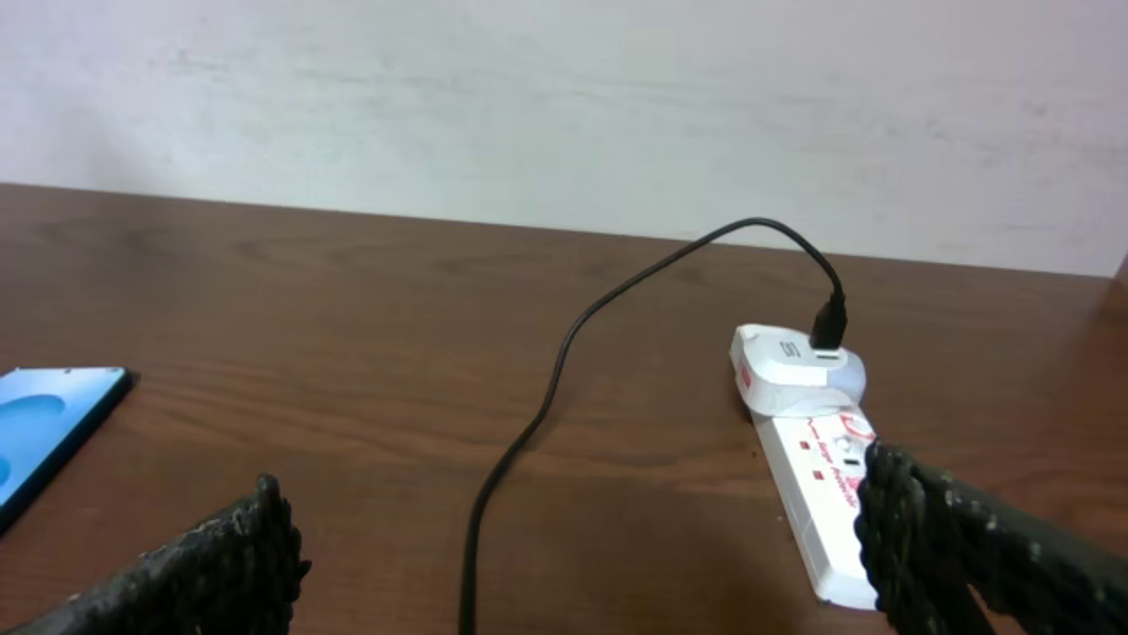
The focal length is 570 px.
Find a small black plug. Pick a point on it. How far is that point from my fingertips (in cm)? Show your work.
Where the fingertips would meet: pixel (557, 524), depth ≈ 9.5 cm
Small black plug: pixel (829, 332), depth ≈ 33.6 cm
Ahead = object depth - fingertip depth = 33.6 - 9.5 = 24.1 cm
Right of the fingertips ≈ 16.0 cm
Down from the fingertips ≈ -2.4 cm
Total distance = √(ahead² + right² + down²) = √(24.1² + 16.0² + (-2.4)²) = 29.0 cm
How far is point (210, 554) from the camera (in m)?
0.074
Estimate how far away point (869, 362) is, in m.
0.437
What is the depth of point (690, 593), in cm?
26.4
